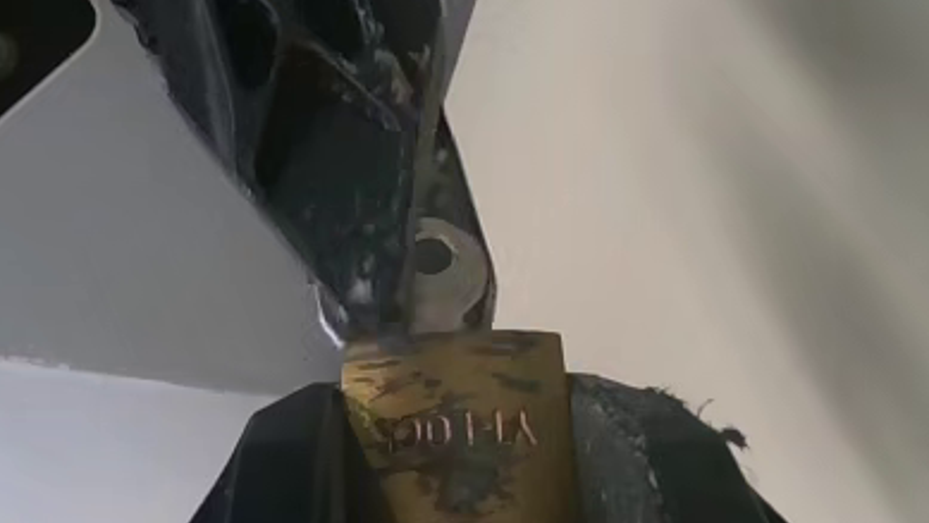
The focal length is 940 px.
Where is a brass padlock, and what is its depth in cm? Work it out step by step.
Position in the image: (459, 416)
Edge pixels: (363, 453), (571, 447)
Apparent size = sqrt((571 - 363)^2 + (453 - 447)^2) = 208 px
Actual size ≈ 2.0 cm
Distance = focal length * actual size / apparent size = 940 * 2.0 / 208 = 9.0 cm
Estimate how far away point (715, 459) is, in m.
0.07
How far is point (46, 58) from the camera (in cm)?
15.5
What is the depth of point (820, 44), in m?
0.23
